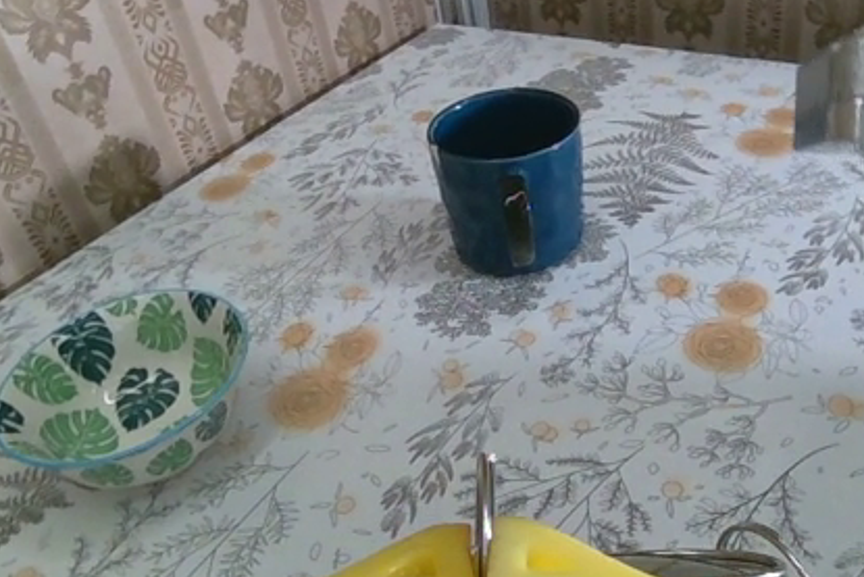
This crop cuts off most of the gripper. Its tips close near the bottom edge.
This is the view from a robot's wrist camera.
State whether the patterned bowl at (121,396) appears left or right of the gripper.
left
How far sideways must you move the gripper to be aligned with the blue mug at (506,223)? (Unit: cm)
1.7 centimetres right
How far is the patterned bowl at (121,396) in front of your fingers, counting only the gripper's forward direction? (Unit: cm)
29.1 centimetres
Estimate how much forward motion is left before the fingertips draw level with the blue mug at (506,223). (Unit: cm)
32.5 centimetres
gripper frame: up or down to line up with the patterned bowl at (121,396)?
down
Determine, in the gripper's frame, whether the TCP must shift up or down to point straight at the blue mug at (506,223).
down
